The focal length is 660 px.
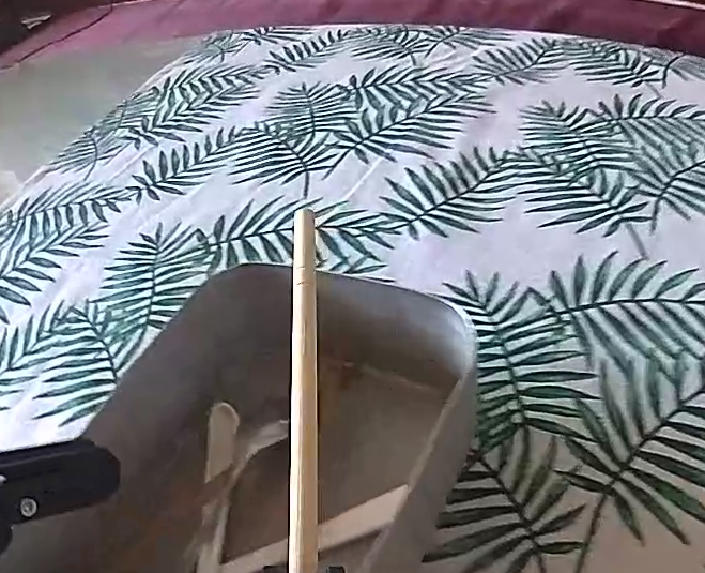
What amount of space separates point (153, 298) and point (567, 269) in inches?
8.94

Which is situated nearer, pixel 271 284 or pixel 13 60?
pixel 271 284

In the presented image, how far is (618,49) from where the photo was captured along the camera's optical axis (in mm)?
530

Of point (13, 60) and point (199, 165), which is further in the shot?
point (13, 60)

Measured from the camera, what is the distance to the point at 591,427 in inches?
10.07

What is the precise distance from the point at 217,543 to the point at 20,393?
16.9 cm

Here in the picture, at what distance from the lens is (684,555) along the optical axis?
207 mm

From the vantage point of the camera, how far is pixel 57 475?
176mm

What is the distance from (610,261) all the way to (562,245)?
0.028m

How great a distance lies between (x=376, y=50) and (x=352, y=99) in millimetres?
106

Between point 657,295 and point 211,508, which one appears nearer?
point 211,508

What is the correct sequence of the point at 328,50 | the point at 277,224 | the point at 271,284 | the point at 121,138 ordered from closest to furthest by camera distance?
the point at 271,284
the point at 277,224
the point at 121,138
the point at 328,50

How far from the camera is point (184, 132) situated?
0.530m

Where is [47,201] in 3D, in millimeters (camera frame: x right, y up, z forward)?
(-242, 77, 493)

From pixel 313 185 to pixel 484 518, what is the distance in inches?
10.09

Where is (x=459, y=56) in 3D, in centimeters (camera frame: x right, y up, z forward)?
(9.5, 20.7, 55.8)

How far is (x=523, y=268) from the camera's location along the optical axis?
33.5 cm

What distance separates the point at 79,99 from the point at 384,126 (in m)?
0.387

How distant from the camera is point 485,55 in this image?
21.75 inches

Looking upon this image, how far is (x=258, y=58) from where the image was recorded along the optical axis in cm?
63.0

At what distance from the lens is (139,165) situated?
1.635 feet

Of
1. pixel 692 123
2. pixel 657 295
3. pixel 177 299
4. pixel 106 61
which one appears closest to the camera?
pixel 657 295

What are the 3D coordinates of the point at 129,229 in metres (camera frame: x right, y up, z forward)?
(-0.148, 0.042, 0.428)
